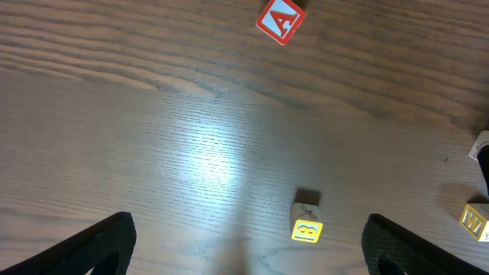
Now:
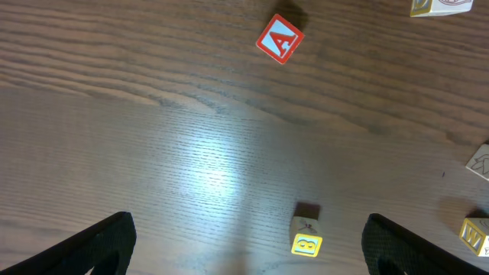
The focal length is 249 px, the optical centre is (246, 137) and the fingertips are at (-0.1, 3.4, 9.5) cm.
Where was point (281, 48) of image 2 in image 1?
[282, 28]
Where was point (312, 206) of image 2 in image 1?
[313, 192]
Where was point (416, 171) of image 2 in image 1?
[419, 156]
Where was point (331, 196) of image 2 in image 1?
[332, 182]
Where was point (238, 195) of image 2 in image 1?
[238, 182]
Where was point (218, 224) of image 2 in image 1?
[218, 211]
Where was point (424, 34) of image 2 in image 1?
[431, 14]
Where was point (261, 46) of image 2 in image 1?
[261, 25]
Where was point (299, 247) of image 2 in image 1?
[299, 233]
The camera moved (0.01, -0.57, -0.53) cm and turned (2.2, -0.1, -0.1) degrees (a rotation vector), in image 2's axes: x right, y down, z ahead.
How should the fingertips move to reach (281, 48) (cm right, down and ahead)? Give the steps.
In image 1: (282, 28)
Lens distortion: small
Corrected for the turn = (282, 28) rotated by (-2.2, 0.1, 0.1) degrees = (282, 39)
Parallax in y = 39 - 48 = -9 px, too small to triangulate
Depth by eye: about 20.8 cm
Right of the camera = (x - centre x) * depth / focal length = (281 - 246) * 20.8 / 249 = 2.9 cm
Down from the camera = (y - centre y) * depth / focal length = (48 - 137) * 20.8 / 249 = -7.4 cm
Offset = (right, down, depth) - fingertips = (2.9, -7.4, 20.8) - (-0.1, 3.4, 9.5) = (3.0, -10.8, 11.3) cm
Would closing now pinch that exact spot? no
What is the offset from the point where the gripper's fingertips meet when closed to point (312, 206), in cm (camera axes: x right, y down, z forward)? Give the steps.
In image 1: (313, 192)
Lens distortion: small
Corrected for the turn = (313, 192) rotated by (-2.2, 0.1, 0.1) degrees = (314, 202)
Parallax in y = 202 - 206 = -4 px, too small to triangulate
Depth by eye: about 29.4 cm
Right of the camera = (x - centre x) * depth / focal length = (312 - 246) * 29.4 / 249 = 7.8 cm
Down from the camera = (y - centre y) * depth / focal length = (206 - 137) * 29.4 / 249 = 8.1 cm
Offset = (right, down, depth) - fingertips = (7.8, 8.1, 29.4) - (-0.1, 3.4, 9.5) = (7.9, 4.7, 19.9) cm
Would closing now pinch that exact spot? no
